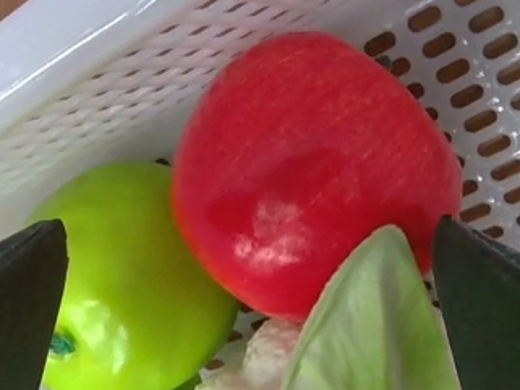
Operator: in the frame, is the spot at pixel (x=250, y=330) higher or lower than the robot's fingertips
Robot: lower
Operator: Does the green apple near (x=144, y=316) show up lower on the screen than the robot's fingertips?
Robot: yes
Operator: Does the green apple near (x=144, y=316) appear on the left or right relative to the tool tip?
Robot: left
